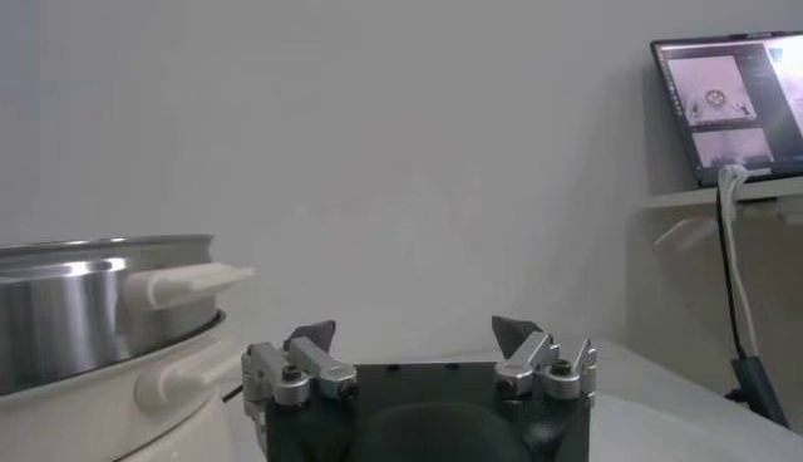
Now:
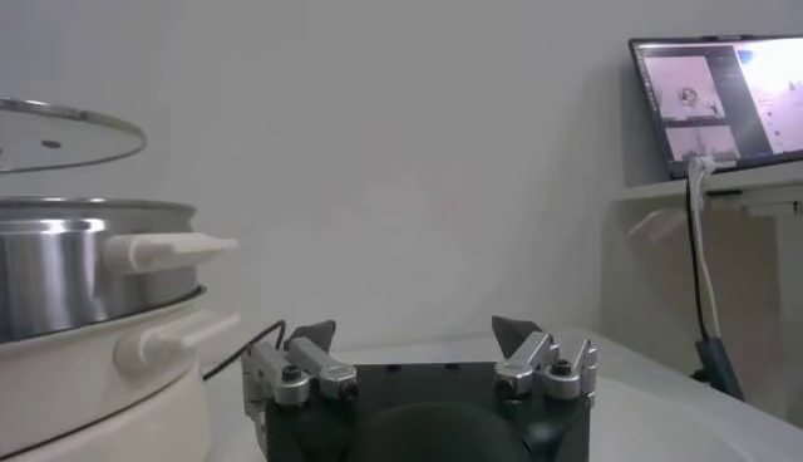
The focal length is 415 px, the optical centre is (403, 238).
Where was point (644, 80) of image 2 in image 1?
[668, 84]
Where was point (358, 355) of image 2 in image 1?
hidden
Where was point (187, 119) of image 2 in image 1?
[206, 140]
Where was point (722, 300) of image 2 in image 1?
[758, 311]
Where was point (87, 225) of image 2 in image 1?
[108, 265]
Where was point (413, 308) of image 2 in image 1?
[433, 323]
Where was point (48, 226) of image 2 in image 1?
[70, 269]
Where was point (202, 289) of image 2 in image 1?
[221, 316]
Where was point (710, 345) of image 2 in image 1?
[748, 364]
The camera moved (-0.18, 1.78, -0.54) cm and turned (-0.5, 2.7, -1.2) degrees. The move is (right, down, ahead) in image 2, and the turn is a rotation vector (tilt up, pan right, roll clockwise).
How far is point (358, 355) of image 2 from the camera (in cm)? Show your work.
Same point in image 1: hidden, so can't triangulate
Depth ≈ 61.3 cm
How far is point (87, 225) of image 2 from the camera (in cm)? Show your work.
Same point in image 1: (108, 265)
Lens distortion: small
With the camera's turn undone = (108, 265) rotated by (0.5, -2.7, 1.2) degrees = (77, 256)
Disparity in y = 256 - 225 = 31 px
Pixels from centre = 256 - 238 = 18 px
Depth = (focal length * move down - pixels from centre * move ahead) / disparity = (415 * 1.78 - 18 * (-0.54)) / 31 = (738.7 - (-9.72)) / 31 = 748.42 / 31 = 24.1 cm
